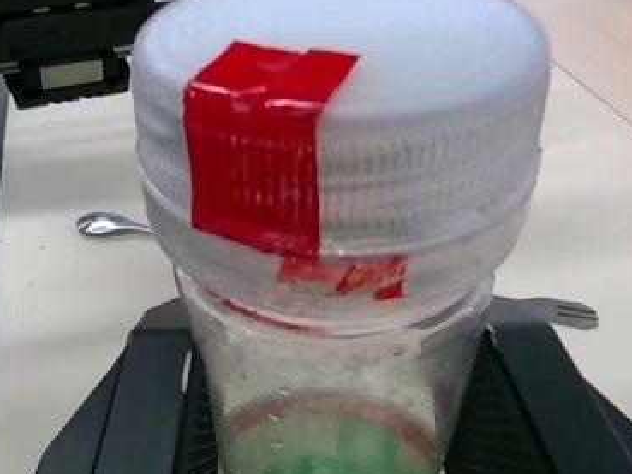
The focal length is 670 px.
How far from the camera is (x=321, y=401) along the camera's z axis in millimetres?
69

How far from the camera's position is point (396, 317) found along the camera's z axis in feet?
0.206

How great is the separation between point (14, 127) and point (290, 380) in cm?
38.8

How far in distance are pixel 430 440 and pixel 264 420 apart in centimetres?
1.9

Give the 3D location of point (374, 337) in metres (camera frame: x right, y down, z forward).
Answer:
(0.005, 0.009, 0.064)

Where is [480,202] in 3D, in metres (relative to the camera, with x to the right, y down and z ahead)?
(0.014, -0.003, 0.059)

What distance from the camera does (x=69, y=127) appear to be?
40.5cm

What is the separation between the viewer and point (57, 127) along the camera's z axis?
40.4cm

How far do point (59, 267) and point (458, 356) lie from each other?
27.3cm

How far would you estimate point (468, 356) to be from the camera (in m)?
0.073

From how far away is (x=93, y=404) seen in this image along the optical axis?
6.5 centimetres

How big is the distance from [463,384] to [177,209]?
0.038 meters

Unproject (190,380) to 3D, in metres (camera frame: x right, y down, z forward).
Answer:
(-0.013, 0.015, 0.070)

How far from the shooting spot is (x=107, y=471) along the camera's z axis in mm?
58

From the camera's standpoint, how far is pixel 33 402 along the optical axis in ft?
0.823

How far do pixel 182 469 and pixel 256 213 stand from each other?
0.081ft

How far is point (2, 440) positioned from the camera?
0.775ft

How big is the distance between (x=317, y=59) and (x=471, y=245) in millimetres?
21
